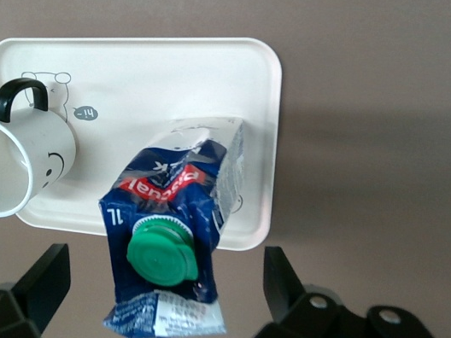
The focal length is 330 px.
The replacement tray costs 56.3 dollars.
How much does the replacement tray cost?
56.3 dollars
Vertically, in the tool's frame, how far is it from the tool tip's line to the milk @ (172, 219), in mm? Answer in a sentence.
In tool coordinates, the vertical delta from the gripper's pointing axis to the milk @ (172, 219) is 23 mm up.
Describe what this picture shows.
A white mug with a black handle and a blue and white carton with a green cap are at a white tray on a grey-brown surface, with black gripper fingers at the bottom edge.
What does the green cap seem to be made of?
The green cap seems to be made of plastic.
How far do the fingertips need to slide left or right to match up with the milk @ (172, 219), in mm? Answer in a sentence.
To be in line with the milk @ (172, 219), the fingertips should slide 2 mm to the right.
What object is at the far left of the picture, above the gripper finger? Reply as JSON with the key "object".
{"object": "mug"}
